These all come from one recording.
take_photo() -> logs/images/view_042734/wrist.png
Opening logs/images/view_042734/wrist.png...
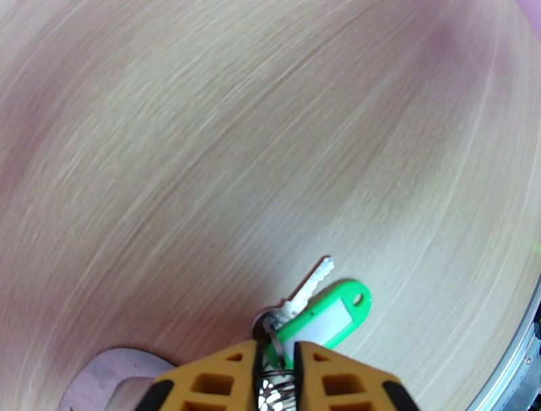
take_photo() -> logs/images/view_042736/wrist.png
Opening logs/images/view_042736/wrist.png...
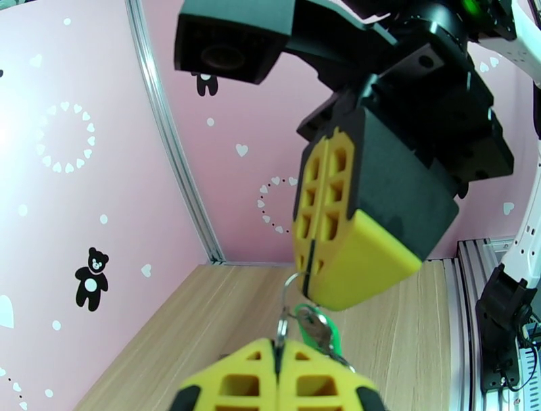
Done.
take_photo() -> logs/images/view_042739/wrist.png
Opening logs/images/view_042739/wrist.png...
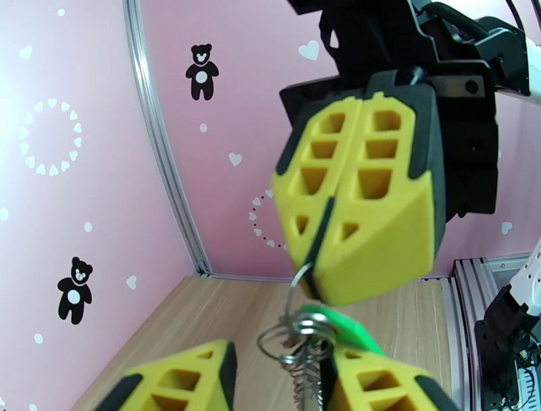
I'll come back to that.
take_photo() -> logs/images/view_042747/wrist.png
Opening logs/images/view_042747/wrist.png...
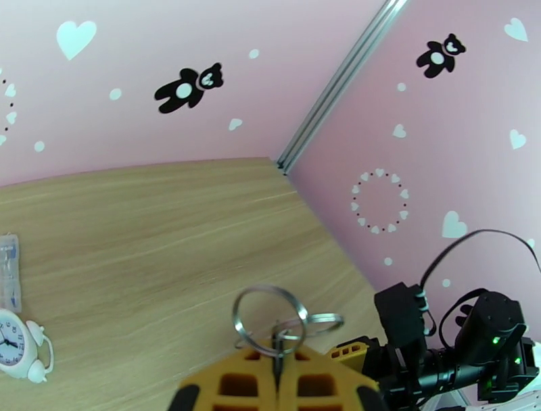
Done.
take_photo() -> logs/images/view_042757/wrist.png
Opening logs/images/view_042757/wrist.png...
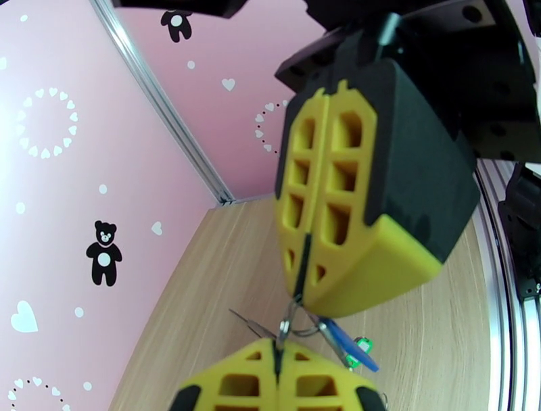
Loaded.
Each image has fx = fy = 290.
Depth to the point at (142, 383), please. Roughly 18.0 inches.
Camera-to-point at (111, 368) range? Roughly 19.0 inches.
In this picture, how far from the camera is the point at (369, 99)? Roughly 2.5 inches.
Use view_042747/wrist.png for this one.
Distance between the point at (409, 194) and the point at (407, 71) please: Roughly 12.6 inches.
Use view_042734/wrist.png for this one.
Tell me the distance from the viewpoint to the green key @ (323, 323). Roughly 4.0 inches.
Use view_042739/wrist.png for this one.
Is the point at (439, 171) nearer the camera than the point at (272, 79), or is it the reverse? The point at (439, 171).
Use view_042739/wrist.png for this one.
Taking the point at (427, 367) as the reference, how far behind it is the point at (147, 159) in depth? Roughly 14.2 inches.
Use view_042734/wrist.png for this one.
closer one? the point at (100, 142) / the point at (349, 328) The point at (100, 142).
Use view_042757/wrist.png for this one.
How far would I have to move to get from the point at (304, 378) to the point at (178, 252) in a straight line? Roughly 28.8 inches.
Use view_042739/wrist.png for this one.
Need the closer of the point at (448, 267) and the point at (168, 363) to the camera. The point at (168, 363).
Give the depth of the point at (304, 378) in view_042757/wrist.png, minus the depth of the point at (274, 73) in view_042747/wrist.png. -20.9 inches.
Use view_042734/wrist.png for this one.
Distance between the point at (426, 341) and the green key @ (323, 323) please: Roughly 2.8 inches.
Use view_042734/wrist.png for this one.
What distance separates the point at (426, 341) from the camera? Roughly 4.9 inches.
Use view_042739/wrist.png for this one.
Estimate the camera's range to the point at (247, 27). Roughly 21.4 inches.
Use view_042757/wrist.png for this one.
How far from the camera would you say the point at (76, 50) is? Roughly 19.2 inches.
